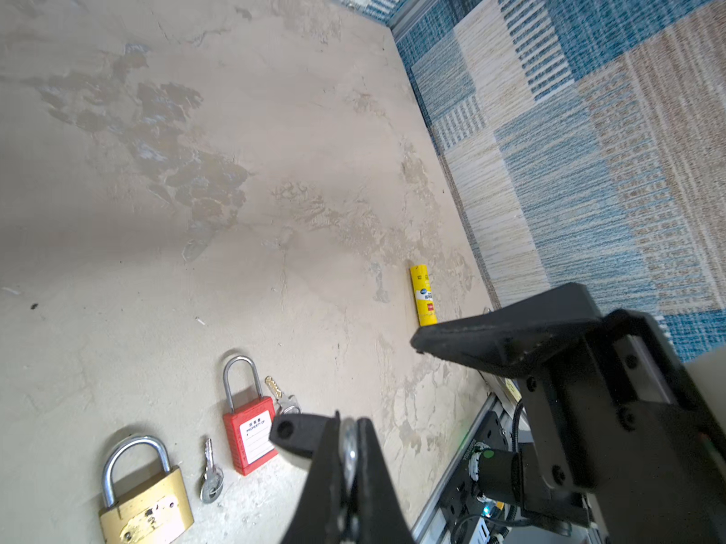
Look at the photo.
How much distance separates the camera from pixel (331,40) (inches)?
19.4
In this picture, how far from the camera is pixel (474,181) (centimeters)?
68.4
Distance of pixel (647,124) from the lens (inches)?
19.2
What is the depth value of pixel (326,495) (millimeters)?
67
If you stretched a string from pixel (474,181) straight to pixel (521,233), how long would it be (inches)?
5.7
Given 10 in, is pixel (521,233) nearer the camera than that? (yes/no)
No.
